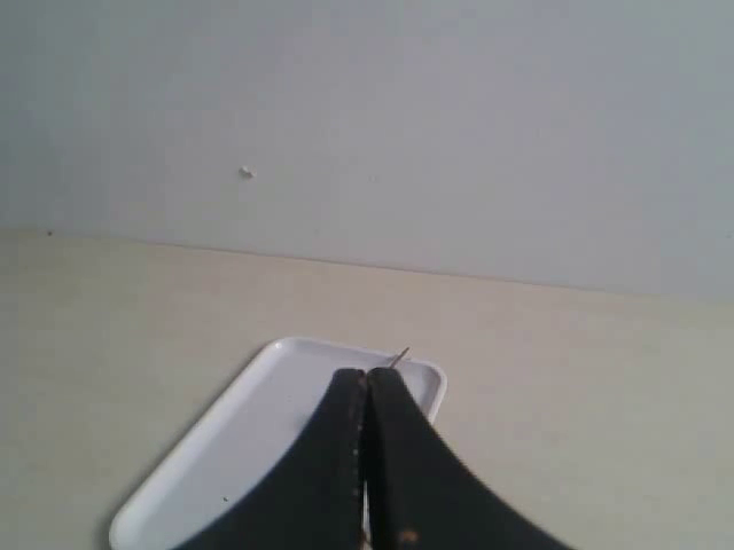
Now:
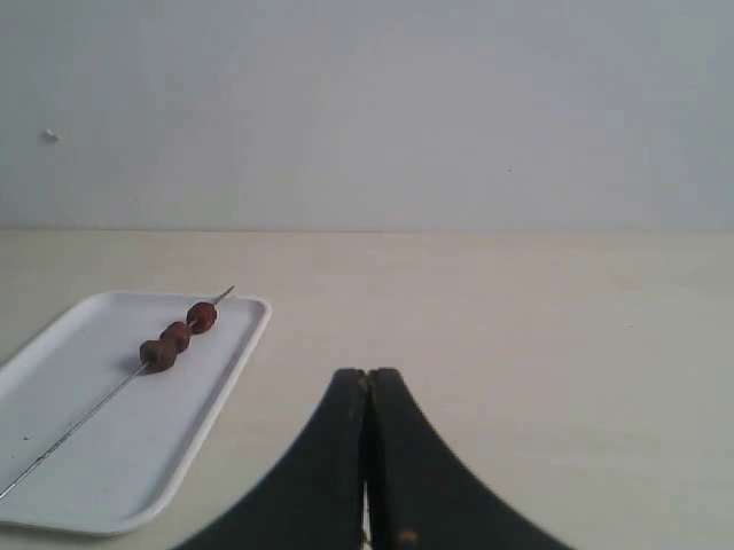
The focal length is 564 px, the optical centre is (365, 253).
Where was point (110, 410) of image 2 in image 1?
hidden
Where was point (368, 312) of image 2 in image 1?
[550, 395]
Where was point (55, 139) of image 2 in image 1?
[249, 175]
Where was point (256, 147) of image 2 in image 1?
[434, 193]
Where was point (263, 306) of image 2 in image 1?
[437, 374]
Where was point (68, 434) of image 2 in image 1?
hidden
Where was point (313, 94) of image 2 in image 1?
[500, 144]
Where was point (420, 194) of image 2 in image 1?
[612, 251]
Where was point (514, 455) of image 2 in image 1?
out of view
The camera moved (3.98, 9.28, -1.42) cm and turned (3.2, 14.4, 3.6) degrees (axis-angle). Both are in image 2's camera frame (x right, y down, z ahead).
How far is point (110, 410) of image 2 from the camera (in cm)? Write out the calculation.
Match in image 1: hidden, so can't triangulate
Depth by eye: about 42.9 cm
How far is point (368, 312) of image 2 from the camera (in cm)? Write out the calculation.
Match in image 1: (550, 395)
Lens distortion: small
Without the rotation = (550, 395) rotated by (-3.2, -14.4, -3.6) degrees = (413, 414)
Disparity in y = 414 - 312 = 102 px
Pixels from centre = 414 - 253 = 161 px
Depth = (focal length * move down - pixels from centre * move ahead) / disparity = (564 * 9.28 - 161 * (-1.42)) / 102 = (5233.92 - (-228.62)) / 102 = 5462.54 / 102 = 53.6 cm
